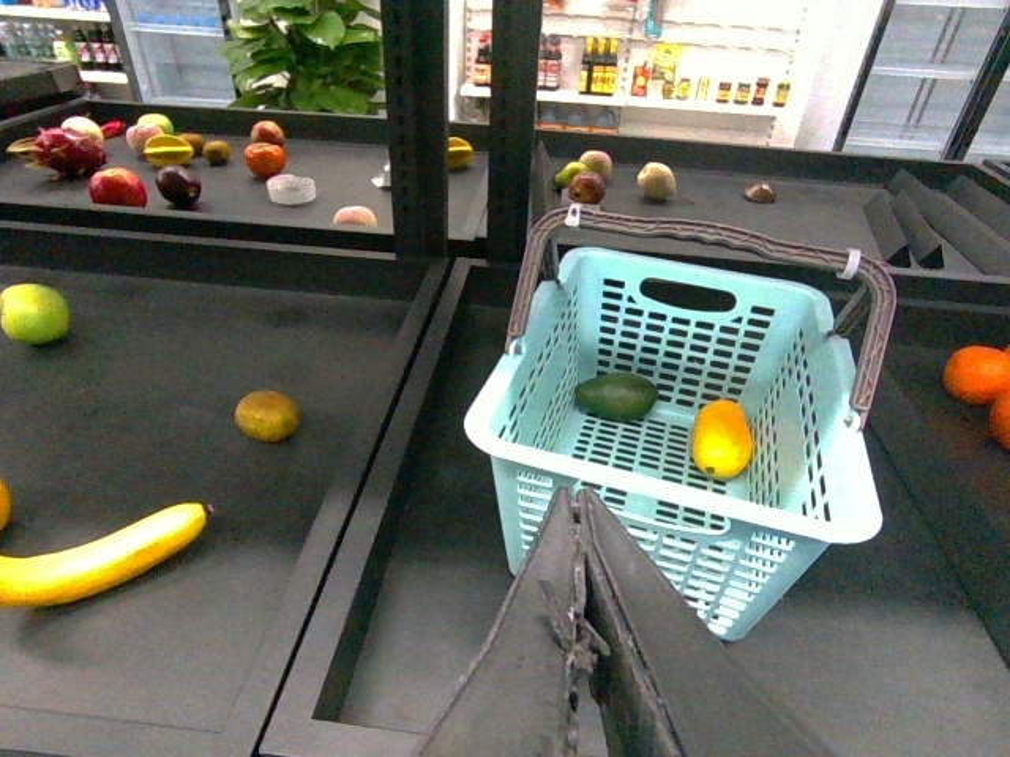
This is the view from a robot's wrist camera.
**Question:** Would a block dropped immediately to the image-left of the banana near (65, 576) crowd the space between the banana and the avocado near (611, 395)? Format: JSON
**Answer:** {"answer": "no"}

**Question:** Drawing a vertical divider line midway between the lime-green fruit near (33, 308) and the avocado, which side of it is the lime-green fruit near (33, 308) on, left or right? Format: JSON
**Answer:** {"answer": "left"}

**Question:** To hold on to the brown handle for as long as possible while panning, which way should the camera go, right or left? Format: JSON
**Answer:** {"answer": "right"}

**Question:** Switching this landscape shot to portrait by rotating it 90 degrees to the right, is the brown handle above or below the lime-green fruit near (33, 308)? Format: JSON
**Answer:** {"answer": "below"}

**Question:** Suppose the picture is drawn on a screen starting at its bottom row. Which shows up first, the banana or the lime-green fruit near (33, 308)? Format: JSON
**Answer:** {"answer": "the banana"}

